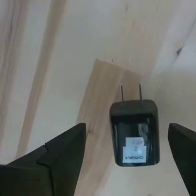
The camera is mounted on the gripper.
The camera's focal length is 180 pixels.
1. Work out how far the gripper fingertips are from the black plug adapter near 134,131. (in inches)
0.2 in
